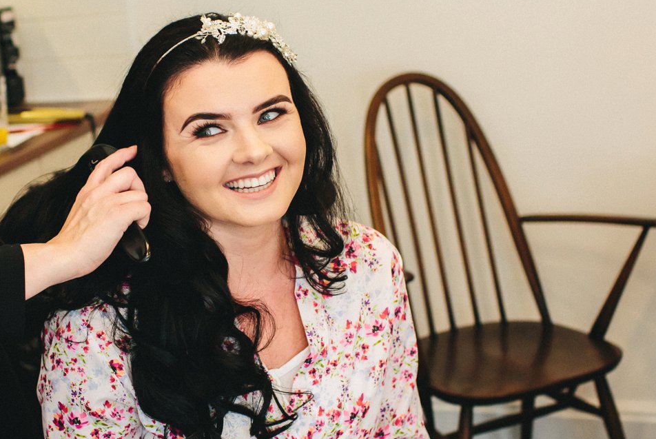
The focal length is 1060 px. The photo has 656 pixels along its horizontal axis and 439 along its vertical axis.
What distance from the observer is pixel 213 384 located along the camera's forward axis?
1413mm

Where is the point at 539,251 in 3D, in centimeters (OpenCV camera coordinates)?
(57, 9, 292)

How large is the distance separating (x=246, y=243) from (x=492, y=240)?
1.51 meters

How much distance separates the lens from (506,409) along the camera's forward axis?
308cm

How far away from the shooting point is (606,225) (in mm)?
2845

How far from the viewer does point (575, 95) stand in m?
2.76

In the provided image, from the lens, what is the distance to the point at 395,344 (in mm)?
1615

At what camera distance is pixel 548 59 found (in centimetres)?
275

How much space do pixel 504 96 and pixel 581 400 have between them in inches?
31.1

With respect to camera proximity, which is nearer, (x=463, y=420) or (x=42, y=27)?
(x=463, y=420)

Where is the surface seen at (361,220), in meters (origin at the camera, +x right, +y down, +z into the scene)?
(0.10, 0.00, 3.15)

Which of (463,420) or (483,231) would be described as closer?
(463,420)

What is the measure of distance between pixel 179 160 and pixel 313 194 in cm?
26

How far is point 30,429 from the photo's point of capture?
1587 mm

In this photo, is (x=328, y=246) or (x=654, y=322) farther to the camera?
(x=654, y=322)

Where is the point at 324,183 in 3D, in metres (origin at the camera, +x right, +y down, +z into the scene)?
(-0.01, -0.06, 1.64)

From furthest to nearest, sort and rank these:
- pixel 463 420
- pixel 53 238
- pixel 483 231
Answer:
pixel 483 231
pixel 463 420
pixel 53 238

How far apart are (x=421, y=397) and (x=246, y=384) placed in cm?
111

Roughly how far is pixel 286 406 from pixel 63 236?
17.5 inches

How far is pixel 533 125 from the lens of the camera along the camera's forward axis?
110 inches

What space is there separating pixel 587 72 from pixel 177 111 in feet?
5.17

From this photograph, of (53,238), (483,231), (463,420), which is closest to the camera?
(53,238)

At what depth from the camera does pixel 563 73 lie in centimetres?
275
